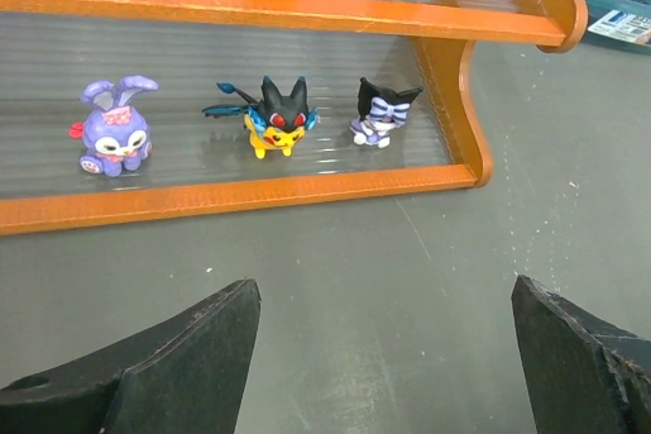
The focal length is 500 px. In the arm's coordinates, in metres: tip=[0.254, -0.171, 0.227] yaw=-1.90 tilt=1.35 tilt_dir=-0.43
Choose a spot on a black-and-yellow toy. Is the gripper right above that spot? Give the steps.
Black-and-yellow toy: pixel (279, 119)
Spot straight below the gripper: (261, 388)
Offset right in the image ~ -0.019 m (as if seen from straight overhead; perspective puts the point's pixel right of the landing spot)
Offset up in the image ~ 0.158 m
Image right, in the arm's axes = (cos(yaw), sin(yaw)) = (cos(-1.90), sin(-1.90)) = (-0.323, -0.946)
Image up, in the arm's axes = (-sin(yaw), cos(yaw)) = (0.946, -0.323)
Move = offset right * image right + offset up * image up = -0.019 * (-0.323, -0.946) + 0.158 * (0.946, -0.323) = (0.156, -0.033) m
Goal = tip + move = (0.254, -0.171) + (0.156, -0.033) = (0.410, -0.204) m
Distance to move = sqrt(0.156**2 + (-0.033)**2) = 0.159 m
Lined up (within 0.02 m)? 0.159 >= 0.02, so no
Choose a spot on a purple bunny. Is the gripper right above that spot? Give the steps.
Purple bunny: pixel (114, 132)
Spot straight below the gripper: (261, 388)
Offset right in the image ~ -0.112 m
Offset up in the image ~ 0.126 m
Image right, in the arm's axes = (cos(yaw), sin(yaw)) = (cos(-1.90), sin(-1.90)) = (-0.323, -0.946)
Image up, in the arm's axes = (-sin(yaw), cos(yaw)) = (0.946, -0.323)
Move = offset right * image right + offset up * image up = -0.112 * (-0.323, -0.946) + 0.126 * (0.946, -0.323) = (0.155, 0.065) m
Goal = tip + move = (0.254, -0.171) + (0.155, 0.065) = (0.409, -0.106) m
Distance to move = sqrt(0.155**2 + 0.065**2) = 0.168 m
Lined up (within 0.02 m)? 0.168 >= 0.02, so no
